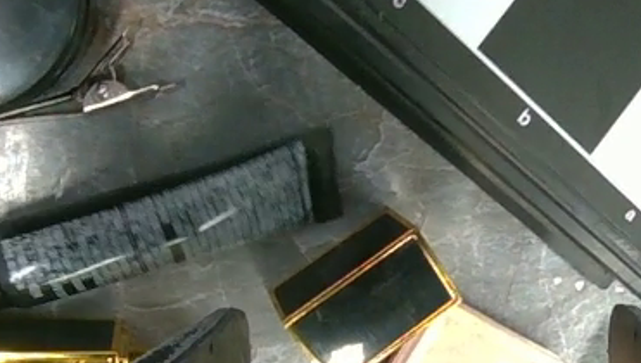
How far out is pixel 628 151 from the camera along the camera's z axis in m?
0.158

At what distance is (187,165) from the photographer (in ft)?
0.586

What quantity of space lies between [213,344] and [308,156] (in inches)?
2.64

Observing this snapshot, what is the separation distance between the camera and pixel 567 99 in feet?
0.502

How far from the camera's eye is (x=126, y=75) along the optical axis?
173mm

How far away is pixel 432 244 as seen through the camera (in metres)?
0.194

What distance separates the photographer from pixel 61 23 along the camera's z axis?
139 millimetres

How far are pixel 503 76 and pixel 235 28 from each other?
0.206 ft

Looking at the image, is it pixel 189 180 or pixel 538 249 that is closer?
pixel 189 180

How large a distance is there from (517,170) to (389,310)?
4.5cm

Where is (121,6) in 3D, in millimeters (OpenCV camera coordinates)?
(-41, -37, 170)

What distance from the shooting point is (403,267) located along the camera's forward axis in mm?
173

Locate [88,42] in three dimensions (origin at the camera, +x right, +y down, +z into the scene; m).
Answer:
(-0.047, -0.029, 0.167)

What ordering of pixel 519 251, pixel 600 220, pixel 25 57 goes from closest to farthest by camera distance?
pixel 25 57 < pixel 600 220 < pixel 519 251

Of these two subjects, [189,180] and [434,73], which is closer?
[434,73]

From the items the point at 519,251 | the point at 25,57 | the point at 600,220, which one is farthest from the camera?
the point at 519,251

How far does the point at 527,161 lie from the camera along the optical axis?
0.505 ft

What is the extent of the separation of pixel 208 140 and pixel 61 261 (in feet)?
0.138

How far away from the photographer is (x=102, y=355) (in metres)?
0.162

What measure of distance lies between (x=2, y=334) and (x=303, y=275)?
0.210 ft

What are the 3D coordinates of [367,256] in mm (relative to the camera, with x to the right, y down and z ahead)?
(11, 18, 174)

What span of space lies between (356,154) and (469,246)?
0.040m

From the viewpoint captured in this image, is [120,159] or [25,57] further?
[120,159]
